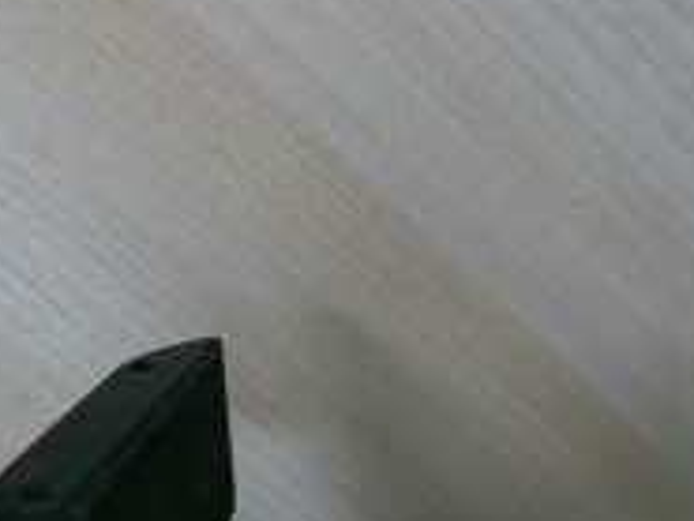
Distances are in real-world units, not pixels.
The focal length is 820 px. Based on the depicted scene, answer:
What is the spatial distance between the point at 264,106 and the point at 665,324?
0.067 metres

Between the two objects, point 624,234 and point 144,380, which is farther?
point 624,234

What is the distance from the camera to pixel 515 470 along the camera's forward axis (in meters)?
0.121

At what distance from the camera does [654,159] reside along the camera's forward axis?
117 mm

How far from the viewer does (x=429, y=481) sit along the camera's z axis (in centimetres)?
12.2

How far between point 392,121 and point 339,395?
0.135ft

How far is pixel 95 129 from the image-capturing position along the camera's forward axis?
126mm

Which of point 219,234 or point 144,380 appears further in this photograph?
point 219,234

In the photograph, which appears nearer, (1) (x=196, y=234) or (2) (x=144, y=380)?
(2) (x=144, y=380)

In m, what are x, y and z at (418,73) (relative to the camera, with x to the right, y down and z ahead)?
(0.011, -0.027, 0.120)

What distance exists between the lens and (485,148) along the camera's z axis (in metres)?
0.120

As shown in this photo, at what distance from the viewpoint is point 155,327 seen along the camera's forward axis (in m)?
0.126

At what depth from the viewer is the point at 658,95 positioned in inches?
4.59

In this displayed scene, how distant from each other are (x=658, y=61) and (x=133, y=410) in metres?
0.087

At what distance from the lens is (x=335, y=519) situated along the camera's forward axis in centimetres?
12.4

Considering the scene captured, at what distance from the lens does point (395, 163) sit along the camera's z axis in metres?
0.121

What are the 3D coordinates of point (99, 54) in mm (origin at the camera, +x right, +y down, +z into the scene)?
(-35, -29, 125)

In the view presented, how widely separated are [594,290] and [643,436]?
0.078ft

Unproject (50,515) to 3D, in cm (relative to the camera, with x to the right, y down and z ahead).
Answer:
(-2.2, 1.9, 6.3)

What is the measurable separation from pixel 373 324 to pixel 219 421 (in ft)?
0.115
